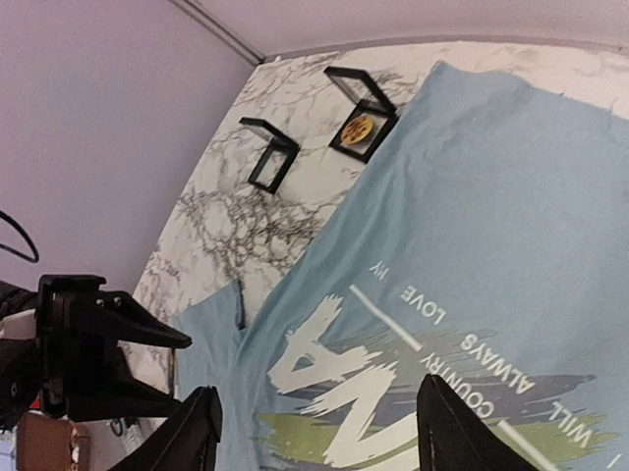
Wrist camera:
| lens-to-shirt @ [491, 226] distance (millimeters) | 252 |
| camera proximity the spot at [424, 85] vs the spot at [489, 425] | spot at [489, 425] |
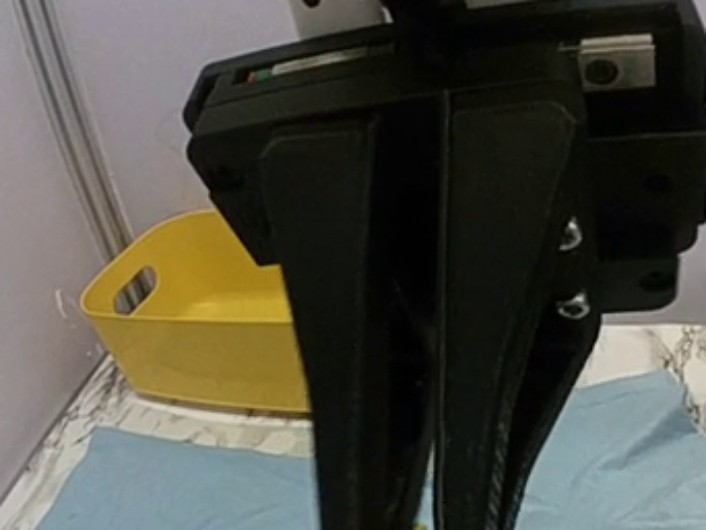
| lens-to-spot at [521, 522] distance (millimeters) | 471 |
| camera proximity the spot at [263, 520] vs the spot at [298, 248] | spot at [298, 248] |
